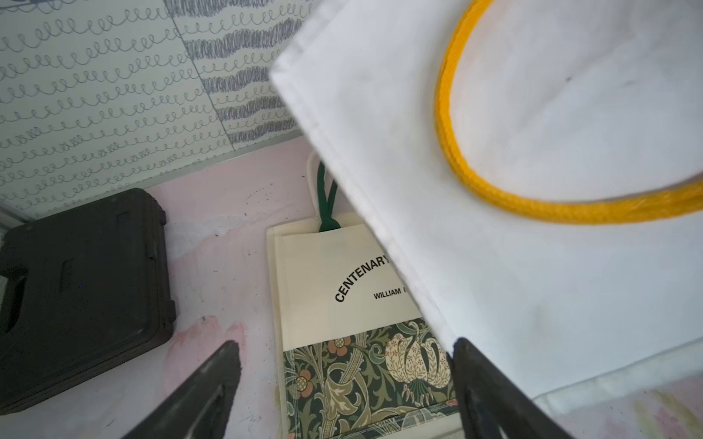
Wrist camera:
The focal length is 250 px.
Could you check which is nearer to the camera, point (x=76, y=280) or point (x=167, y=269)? Point (x=76, y=280)
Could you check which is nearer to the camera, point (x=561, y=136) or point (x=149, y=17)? Point (x=561, y=136)
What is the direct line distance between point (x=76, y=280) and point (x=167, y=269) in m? 0.097 m
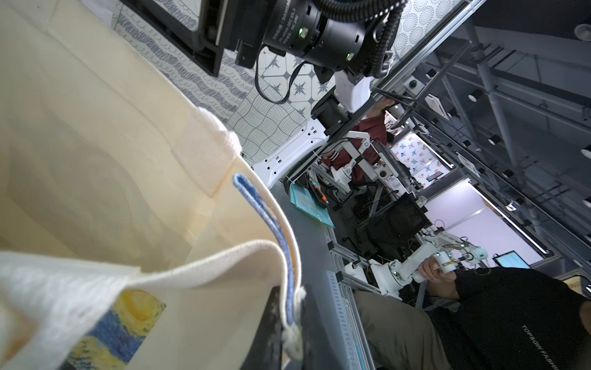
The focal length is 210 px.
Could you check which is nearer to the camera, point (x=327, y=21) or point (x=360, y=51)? Point (x=327, y=21)
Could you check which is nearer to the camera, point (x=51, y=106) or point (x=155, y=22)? Point (x=155, y=22)
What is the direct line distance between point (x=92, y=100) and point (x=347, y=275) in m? 0.829 m
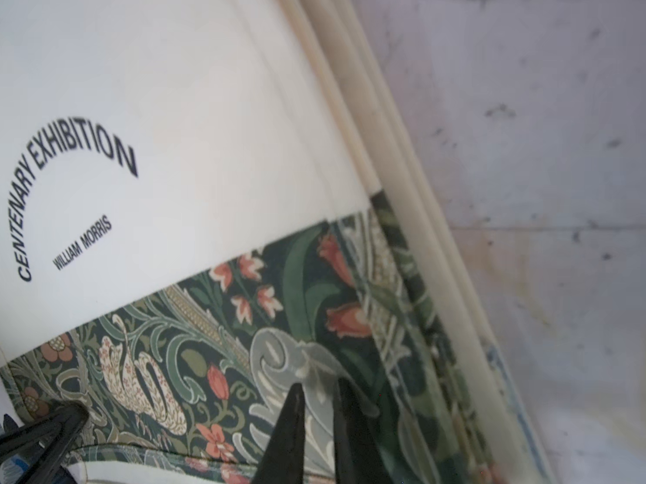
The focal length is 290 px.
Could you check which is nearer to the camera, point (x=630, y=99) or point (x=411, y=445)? Point (x=630, y=99)
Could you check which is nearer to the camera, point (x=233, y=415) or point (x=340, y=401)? Point (x=340, y=401)
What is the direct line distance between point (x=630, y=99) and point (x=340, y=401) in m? 0.095 m
